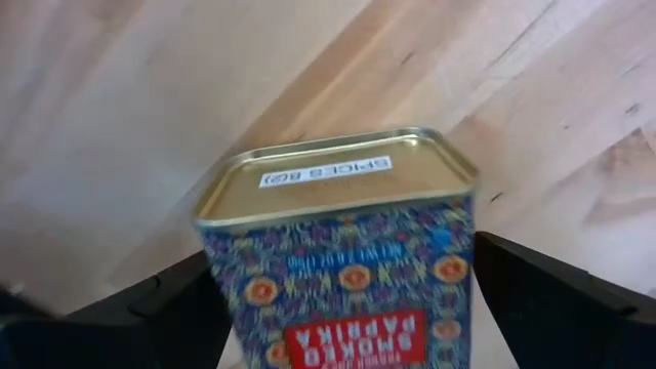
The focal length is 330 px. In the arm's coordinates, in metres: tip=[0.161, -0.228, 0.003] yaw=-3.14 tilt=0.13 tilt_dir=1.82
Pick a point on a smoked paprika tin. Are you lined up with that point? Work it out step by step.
Smoked paprika tin: pixel (338, 255)
Going straight down, the gripper lands at: (361, 245)
Gap right in the image ~ -0.009 m
Gap up in the image ~ 0.019 m (measured parallel to the ground, though from here the point appears below the landing spot)
Image right, in the arm's axes = (cos(yaw), sin(yaw)) = (cos(-3.14), sin(-3.14)) = (-1.000, -0.002)
Image up, in the arm's axes = (-sin(yaw), cos(yaw)) = (0.002, -1.000)
Move = gap right * image right + gap up * image up = -0.009 * (-1.000, -0.002) + 0.019 * (0.002, -1.000) = (0.009, -0.019) m
Target = tip + move = (0.161, -0.228) + (0.009, -0.019) = (0.170, -0.247) m
Length of the move = sqrt(0.009**2 + (-0.019)**2) = 0.021 m
Lined up (within 0.02 m)? 0.021 >= 0.02, so no
